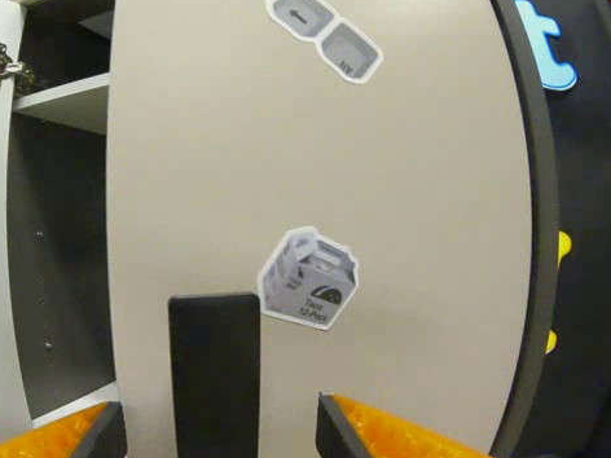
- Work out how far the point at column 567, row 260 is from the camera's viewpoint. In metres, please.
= 0.795
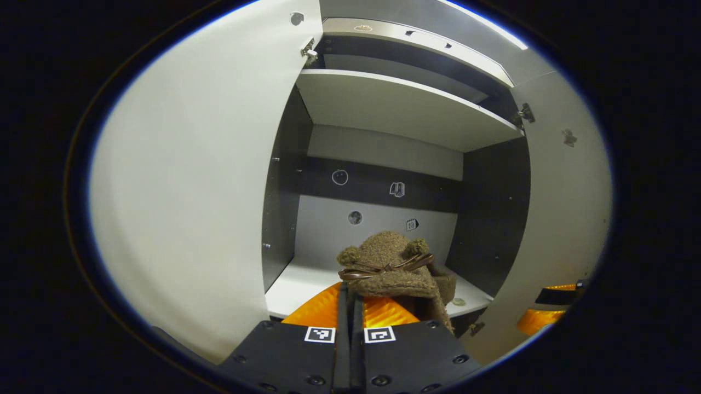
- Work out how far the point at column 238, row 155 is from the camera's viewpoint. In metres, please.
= 0.133
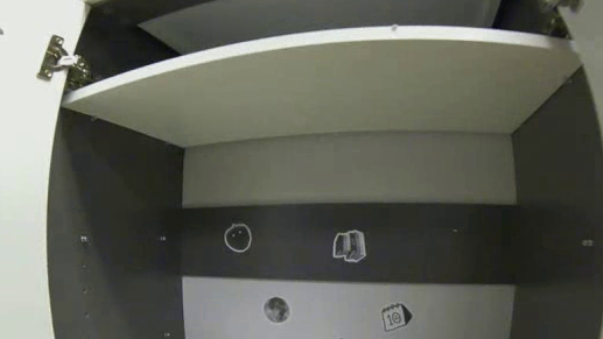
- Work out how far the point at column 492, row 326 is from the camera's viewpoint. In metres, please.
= 0.401
